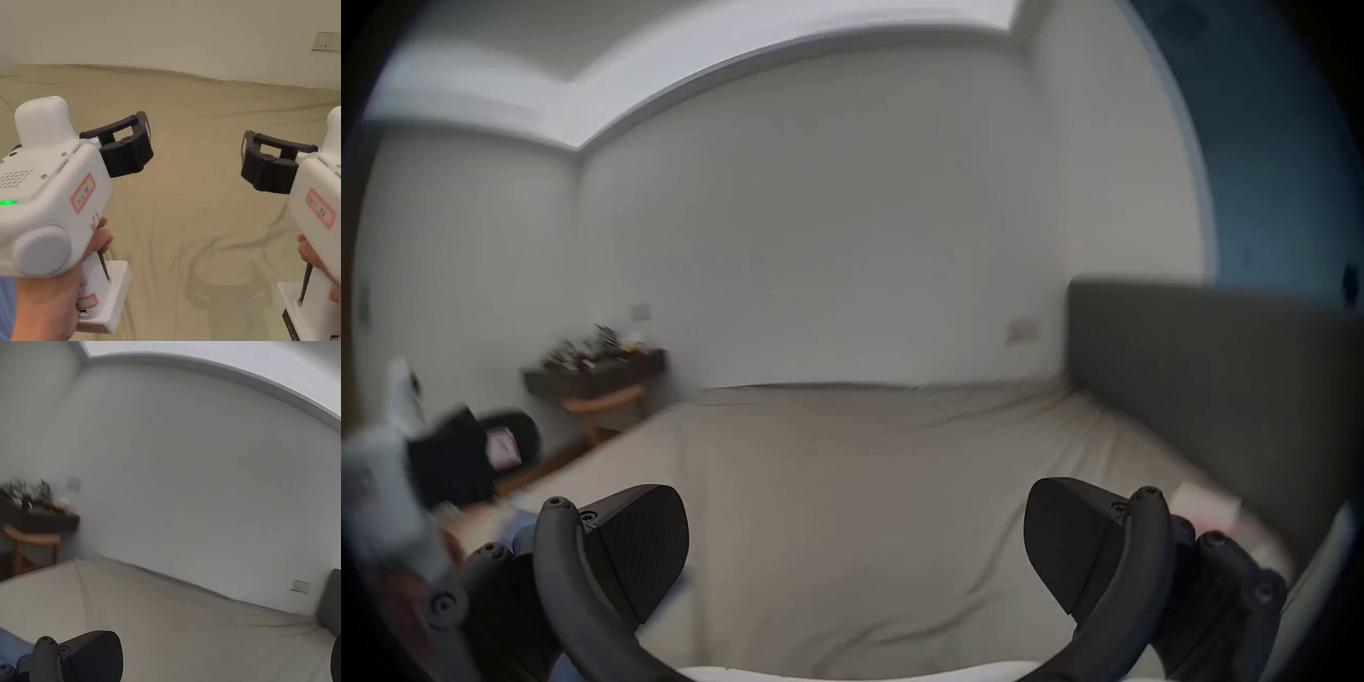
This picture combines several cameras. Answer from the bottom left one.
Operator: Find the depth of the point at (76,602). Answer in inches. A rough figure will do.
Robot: 28 inches
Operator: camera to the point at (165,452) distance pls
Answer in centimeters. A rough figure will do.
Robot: 154 centimeters
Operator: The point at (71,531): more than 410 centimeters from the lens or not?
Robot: no
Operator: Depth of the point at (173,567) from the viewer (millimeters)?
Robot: 1460 millimeters
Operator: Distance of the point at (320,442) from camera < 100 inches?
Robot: yes
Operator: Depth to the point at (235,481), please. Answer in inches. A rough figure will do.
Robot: 56 inches
